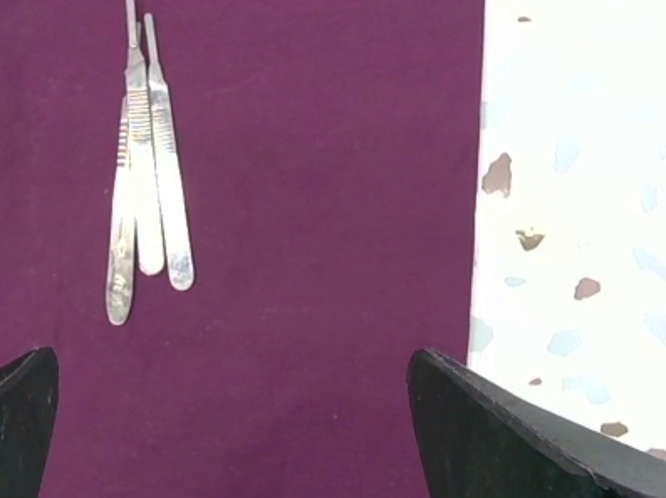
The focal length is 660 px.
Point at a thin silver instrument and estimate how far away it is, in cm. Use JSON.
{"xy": [166, 163], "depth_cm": 29.1}
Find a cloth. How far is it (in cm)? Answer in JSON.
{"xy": [234, 436], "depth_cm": 28.5}
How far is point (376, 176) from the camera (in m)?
0.278
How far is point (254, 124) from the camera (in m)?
0.286
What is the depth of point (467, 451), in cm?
11.1
